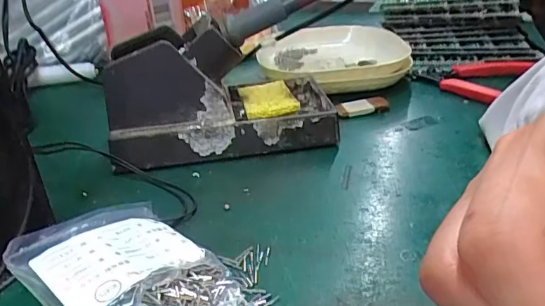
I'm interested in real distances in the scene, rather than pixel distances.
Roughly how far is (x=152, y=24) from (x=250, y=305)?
309 mm

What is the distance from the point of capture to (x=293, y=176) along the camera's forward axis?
31.4 centimetres

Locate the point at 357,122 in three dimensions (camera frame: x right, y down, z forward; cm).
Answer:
(6.8, -2.5, 37.7)

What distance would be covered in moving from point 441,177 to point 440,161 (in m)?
0.022

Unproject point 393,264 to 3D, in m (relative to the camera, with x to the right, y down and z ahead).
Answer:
(0.060, 0.056, 0.233)

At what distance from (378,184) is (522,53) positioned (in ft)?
0.906

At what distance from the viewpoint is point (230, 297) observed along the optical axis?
0.707ft

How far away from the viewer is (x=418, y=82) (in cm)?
43.5

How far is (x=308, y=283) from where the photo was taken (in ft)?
0.736

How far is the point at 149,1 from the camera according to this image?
0.426 meters

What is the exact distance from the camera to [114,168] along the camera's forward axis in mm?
317

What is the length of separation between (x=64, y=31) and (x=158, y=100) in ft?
0.823

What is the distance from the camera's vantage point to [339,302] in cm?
21.3

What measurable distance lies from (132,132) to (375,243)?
0.176 m

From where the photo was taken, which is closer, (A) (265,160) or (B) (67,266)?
(B) (67,266)

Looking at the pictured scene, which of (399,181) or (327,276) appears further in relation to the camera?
(399,181)

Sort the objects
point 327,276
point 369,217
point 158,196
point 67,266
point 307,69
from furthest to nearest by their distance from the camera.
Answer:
point 307,69, point 158,196, point 369,217, point 327,276, point 67,266

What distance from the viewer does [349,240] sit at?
0.250 m

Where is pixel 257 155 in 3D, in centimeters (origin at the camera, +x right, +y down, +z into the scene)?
(-1.1, 0.2, 33.2)

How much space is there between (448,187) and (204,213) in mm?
151

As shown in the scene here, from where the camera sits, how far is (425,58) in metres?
0.487

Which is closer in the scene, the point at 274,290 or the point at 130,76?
the point at 274,290

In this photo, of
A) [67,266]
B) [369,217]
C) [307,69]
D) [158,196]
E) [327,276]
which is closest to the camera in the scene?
[67,266]
